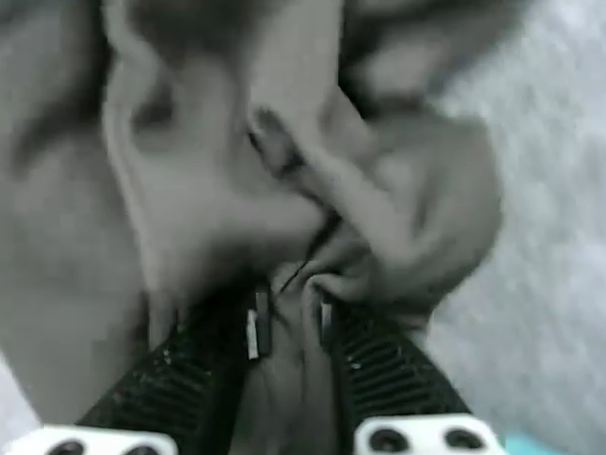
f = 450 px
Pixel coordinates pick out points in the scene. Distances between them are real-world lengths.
For the log: distance between the spot at (329,242) and the spot at (136,160)? A rough figure will do. 2 in.
How far away from the viewer does the spot at (329,242) sit? A rough figure will do. 5 in.
What is the depth value of the spot at (370,194)? A rough figure will do. 4 in.
Estimate depth: the spot at (500,286). A rough figure will do. 5 in.
Give me the direct distance from the spot at (500,286) to the spot at (325,299). A rough figure will do. 2 in.
Work out how far the spot at (325,299) is from the camera's viewpoint. A rough figure will do. 5 in.
From this vantage point, how far off is the spot at (269,276)? A rough figure will do. 5 in.
Checking: how far is the spot at (293,243) from the spot at (370,194)? A rough figure will do. 1 in.
